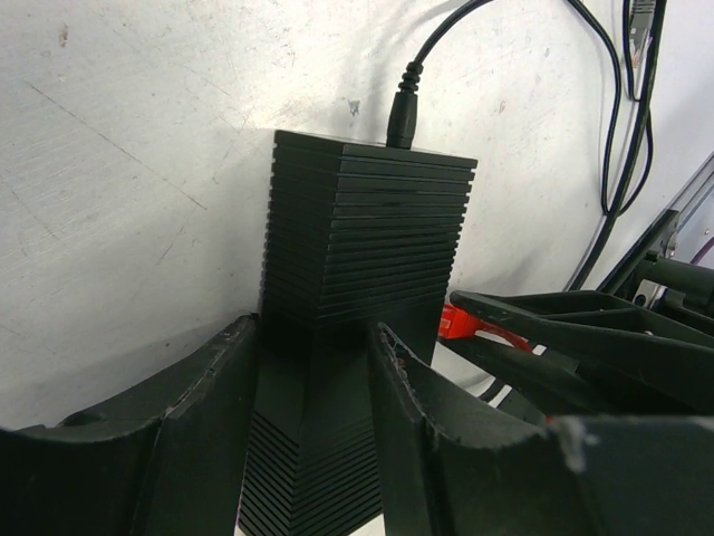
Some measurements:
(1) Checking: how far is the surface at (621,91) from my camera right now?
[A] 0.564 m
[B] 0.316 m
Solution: [B]
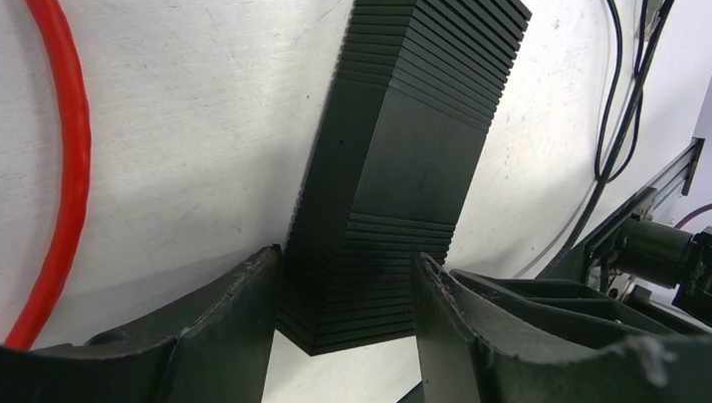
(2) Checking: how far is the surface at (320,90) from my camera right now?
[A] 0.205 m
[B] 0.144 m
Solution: [B]
